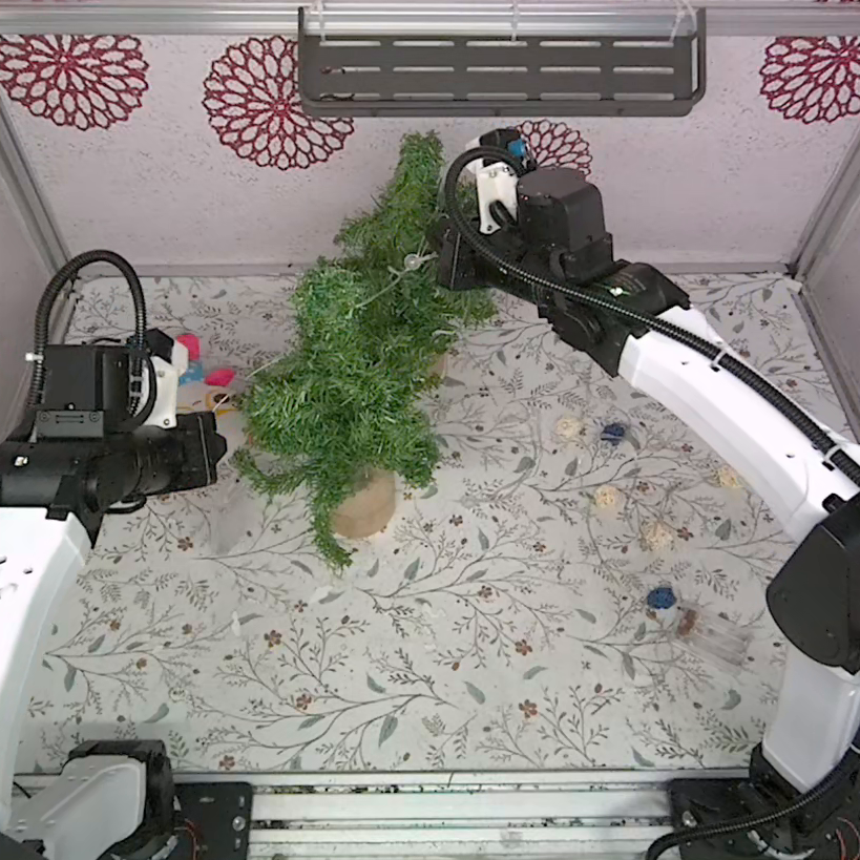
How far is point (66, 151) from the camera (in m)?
1.104
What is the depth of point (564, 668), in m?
0.859
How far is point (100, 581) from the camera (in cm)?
91.7
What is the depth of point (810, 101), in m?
1.063
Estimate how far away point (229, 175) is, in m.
1.149
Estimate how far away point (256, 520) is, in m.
0.966
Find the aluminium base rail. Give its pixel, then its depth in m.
(577, 827), 0.767 m
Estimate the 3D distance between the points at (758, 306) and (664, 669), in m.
0.599
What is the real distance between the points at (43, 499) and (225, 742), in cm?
42.6
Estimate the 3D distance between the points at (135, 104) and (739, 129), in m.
0.836
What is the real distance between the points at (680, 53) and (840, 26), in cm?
20.4
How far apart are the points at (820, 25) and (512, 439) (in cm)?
64.0
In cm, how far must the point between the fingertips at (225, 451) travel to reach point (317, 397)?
11.8
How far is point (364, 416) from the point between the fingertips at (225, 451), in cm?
15.9
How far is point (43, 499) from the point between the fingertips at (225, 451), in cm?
27.3
